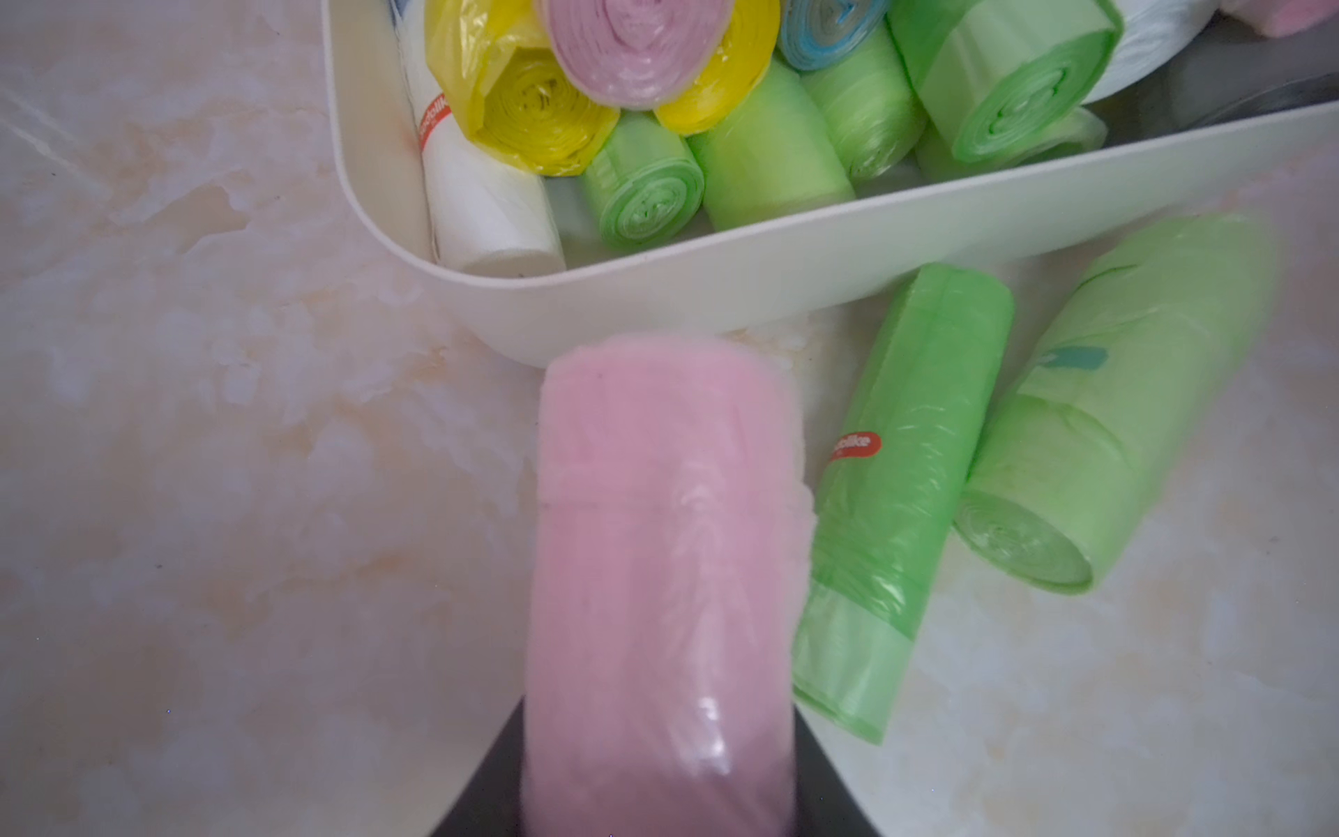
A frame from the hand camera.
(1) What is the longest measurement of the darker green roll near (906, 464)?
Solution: It comes to about 14.3 cm.
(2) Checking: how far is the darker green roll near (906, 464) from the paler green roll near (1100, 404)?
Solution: Somewhere around 6.2 cm.
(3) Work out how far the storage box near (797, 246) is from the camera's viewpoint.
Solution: Roughly 13.5 cm from the viewpoint.
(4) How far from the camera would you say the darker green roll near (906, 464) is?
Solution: It's about 14.6 cm away.
